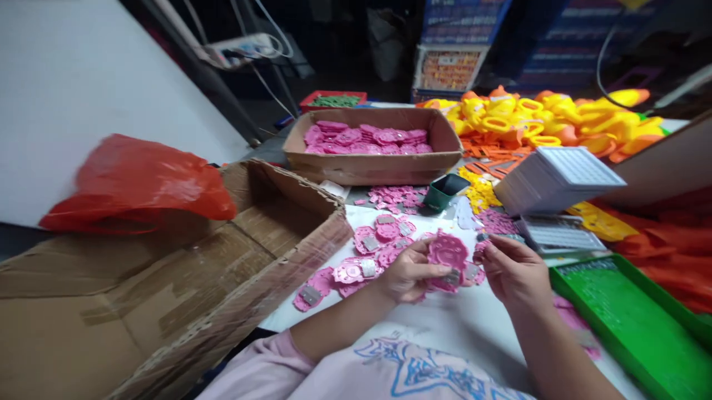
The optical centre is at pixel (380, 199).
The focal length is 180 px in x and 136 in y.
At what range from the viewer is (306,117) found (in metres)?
0.535

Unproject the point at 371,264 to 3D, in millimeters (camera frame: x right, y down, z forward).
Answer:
(-17, 172, 351)

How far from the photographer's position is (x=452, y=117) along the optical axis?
0.720m

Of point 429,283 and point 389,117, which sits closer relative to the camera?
point 429,283

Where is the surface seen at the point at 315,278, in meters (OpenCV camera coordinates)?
(-0.127, 0.208, 0.349)

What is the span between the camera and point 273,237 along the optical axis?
1.350 ft

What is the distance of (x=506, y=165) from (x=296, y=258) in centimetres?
67.3

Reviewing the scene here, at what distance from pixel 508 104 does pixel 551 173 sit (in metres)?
0.448

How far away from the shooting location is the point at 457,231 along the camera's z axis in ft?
1.373

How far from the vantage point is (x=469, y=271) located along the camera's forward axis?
1.142 feet

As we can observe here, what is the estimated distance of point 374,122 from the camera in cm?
58.5

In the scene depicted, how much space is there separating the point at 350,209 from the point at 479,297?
0.360 m

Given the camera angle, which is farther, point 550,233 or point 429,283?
point 550,233

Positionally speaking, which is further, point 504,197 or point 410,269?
point 504,197

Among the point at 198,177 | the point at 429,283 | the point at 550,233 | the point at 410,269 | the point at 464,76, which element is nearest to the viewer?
the point at 410,269

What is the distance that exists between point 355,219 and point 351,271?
15.7 centimetres

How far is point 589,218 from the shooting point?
1.352 ft

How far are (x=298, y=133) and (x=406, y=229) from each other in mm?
448

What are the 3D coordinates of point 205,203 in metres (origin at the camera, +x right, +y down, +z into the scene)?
(-0.290, 0.010, 0.294)

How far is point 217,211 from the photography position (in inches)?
12.34

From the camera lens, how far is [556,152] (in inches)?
14.22

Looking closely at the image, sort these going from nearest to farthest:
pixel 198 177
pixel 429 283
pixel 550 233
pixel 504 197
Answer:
pixel 429 283
pixel 198 177
pixel 550 233
pixel 504 197

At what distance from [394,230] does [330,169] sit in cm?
24.5
